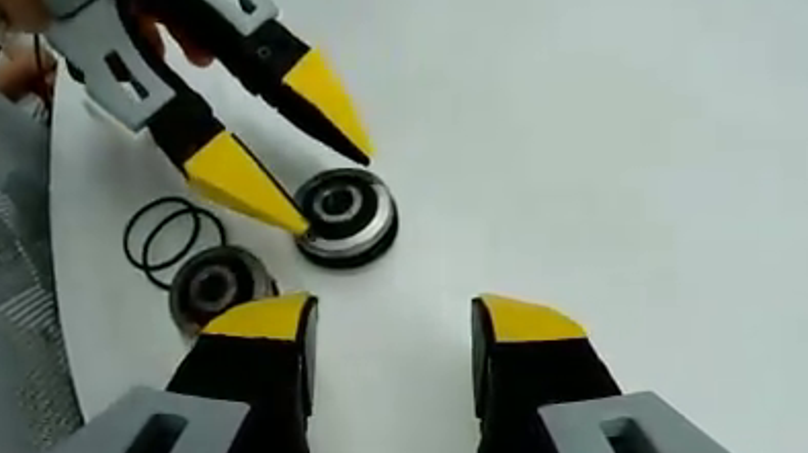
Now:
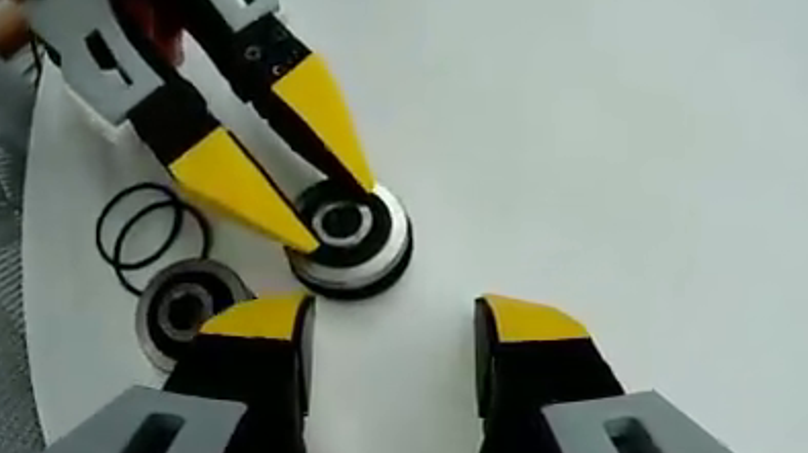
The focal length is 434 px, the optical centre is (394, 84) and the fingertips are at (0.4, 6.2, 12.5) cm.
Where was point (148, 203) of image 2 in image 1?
[168, 214]
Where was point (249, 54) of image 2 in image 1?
[261, 53]
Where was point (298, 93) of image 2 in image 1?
[304, 82]
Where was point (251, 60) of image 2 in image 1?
[263, 58]
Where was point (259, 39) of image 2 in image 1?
[267, 40]
